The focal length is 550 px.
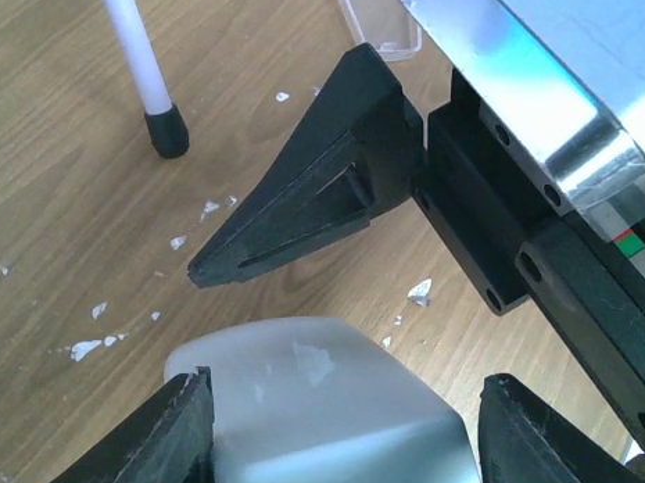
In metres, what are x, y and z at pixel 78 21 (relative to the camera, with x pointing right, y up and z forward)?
(-0.140, 0.126, 0.310)

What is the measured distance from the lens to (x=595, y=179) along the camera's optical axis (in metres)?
0.062

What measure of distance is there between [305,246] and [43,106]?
7.96 inches

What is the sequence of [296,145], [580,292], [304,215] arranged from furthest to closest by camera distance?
[304,215] > [296,145] > [580,292]

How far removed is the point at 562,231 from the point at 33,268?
24.6cm

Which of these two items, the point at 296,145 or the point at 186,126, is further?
the point at 186,126

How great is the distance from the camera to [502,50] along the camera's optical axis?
0.214 ft

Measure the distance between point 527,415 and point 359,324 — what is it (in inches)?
8.37

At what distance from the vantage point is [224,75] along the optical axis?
1.036ft

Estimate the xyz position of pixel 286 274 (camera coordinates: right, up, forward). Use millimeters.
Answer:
(-19, -17, 289)

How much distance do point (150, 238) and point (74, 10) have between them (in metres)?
0.146

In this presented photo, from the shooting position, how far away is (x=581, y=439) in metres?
0.068

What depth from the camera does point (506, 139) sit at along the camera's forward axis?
13.7cm

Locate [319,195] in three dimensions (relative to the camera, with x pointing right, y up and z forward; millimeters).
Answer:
(-1, 15, 176)

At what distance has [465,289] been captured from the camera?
30.3 cm

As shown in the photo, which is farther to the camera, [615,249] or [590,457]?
[615,249]

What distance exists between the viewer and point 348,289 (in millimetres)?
292

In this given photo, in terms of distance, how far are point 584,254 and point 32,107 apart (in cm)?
28.6

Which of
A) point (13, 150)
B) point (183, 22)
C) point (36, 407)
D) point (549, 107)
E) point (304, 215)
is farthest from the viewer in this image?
point (183, 22)

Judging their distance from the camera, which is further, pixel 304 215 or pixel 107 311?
pixel 107 311

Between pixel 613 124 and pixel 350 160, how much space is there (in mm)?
90

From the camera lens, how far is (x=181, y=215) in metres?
0.288

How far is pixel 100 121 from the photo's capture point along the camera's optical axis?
29.5cm
